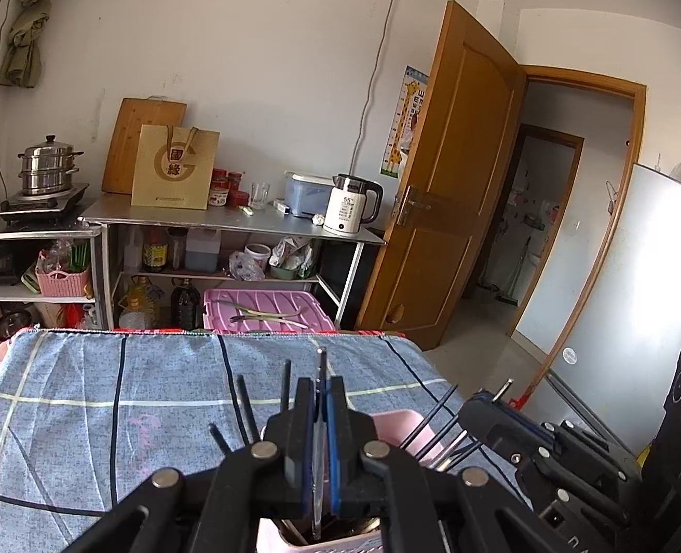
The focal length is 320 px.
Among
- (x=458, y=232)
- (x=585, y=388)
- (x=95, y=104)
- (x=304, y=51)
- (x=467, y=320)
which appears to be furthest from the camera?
(x=467, y=320)

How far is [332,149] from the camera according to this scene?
5.135ft

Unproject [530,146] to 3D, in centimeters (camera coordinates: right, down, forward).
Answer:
(207.8, -145.4, 282.1)

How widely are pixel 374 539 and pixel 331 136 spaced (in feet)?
5.362

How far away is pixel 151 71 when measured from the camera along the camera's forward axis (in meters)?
1.011

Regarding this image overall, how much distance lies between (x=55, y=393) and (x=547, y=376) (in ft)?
4.176

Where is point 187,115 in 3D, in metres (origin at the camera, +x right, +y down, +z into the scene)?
(-0.665, -0.740, 1.186)

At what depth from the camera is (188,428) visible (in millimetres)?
322

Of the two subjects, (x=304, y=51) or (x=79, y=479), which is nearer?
(x=79, y=479)

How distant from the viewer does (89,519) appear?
163 millimetres

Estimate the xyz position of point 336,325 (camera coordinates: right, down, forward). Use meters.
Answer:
(-0.017, 0.223, 1.462)

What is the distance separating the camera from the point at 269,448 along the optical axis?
0.074m

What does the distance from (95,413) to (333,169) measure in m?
1.544

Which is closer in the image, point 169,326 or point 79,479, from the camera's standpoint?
point 79,479

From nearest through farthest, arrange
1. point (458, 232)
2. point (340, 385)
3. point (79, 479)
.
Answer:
1. point (340, 385)
2. point (79, 479)
3. point (458, 232)

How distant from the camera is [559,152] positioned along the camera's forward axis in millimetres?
2486

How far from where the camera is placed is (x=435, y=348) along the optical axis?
2.141m

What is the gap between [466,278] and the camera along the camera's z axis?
6.358ft

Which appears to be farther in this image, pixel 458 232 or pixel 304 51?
pixel 458 232

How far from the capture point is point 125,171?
3.617 feet

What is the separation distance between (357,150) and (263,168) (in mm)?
514

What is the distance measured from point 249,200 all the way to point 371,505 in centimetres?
145.0

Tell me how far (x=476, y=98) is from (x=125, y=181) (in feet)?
5.477
